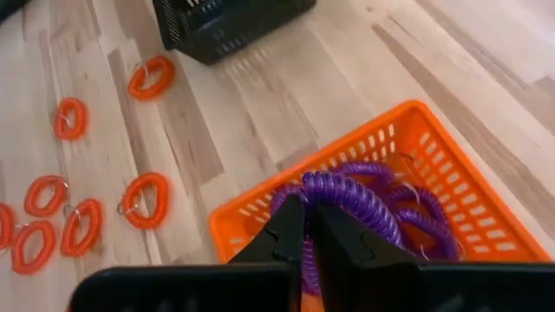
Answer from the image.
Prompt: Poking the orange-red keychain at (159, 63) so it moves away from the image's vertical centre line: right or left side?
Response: right

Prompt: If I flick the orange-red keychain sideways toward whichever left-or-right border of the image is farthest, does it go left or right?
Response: right

